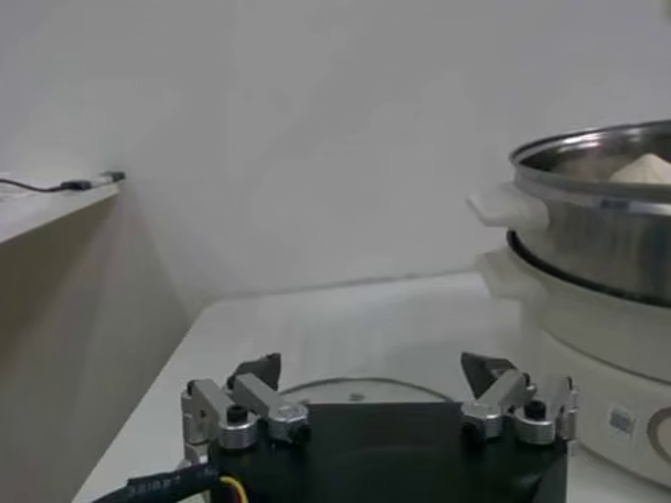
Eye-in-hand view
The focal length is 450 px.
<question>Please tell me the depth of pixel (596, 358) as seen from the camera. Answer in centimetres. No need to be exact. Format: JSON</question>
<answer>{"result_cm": 31}</answer>
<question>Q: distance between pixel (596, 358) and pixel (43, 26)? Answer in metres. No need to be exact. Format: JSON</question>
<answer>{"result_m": 0.76}</answer>
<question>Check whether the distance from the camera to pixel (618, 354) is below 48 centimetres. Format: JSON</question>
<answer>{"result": true}</answer>
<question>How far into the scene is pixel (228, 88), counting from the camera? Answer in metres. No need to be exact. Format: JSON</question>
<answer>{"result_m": 0.63}</answer>
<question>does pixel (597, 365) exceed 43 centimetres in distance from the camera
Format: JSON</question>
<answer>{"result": false}</answer>
